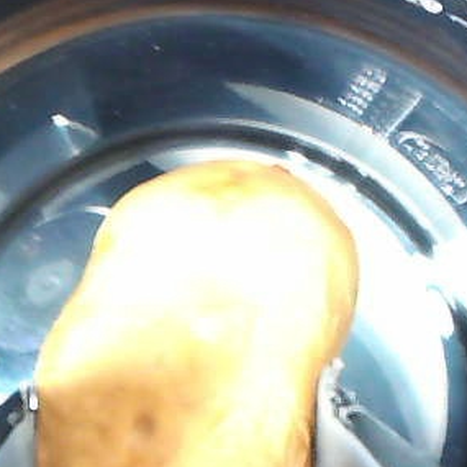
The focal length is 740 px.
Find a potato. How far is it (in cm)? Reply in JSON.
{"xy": [205, 318], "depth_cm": 12.6}
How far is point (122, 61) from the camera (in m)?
0.169
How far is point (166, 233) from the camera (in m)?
0.132
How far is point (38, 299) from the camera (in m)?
0.195
